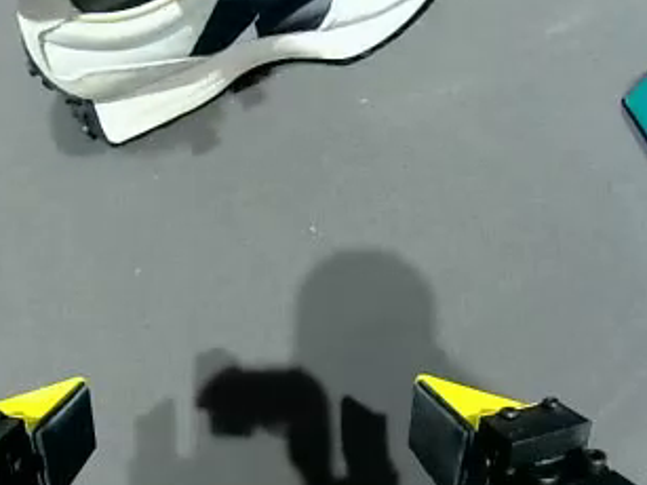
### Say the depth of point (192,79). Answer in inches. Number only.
9.4

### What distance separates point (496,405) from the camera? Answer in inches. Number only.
4.0

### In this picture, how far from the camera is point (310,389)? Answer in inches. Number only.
8.6

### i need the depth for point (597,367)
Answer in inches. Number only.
8.9

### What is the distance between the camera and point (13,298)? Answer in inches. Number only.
8.6

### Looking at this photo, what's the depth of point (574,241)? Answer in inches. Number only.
9.7

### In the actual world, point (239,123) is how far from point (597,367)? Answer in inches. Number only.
10.4

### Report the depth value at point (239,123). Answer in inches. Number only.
10.1

